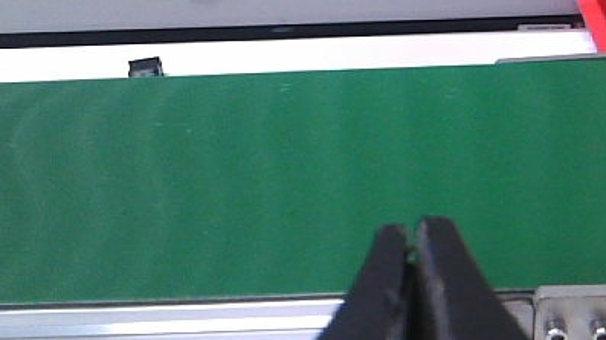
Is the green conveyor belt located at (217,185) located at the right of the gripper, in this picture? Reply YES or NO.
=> NO
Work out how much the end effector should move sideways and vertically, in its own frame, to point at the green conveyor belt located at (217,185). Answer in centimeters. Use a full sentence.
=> To line the gripper up with the green conveyor belt located at (217,185) in its own frame, it should move 8.1 centimeters left and 7.5 centimeters down.
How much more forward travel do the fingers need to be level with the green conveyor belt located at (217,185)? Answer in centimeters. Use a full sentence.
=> Only counting the approach direction, the green conveyor belt located at (217,185) is forward of the fingertip plane by 16.6 centimeters.
